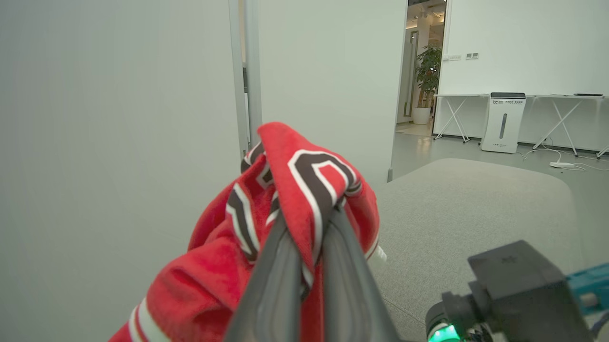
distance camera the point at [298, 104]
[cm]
The camera is 80.5 cm from the point at [298, 104].
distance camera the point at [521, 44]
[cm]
The camera is 258.7 cm from the point at [521, 44].
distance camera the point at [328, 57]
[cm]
The camera is 86.2 cm from the point at [328, 57].
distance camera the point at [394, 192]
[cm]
The camera is 71.2 cm from the point at [394, 192].
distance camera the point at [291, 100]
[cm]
The camera is 78.1 cm from the point at [291, 100].
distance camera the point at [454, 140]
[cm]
The camera is 346.3 cm from the point at [454, 140].
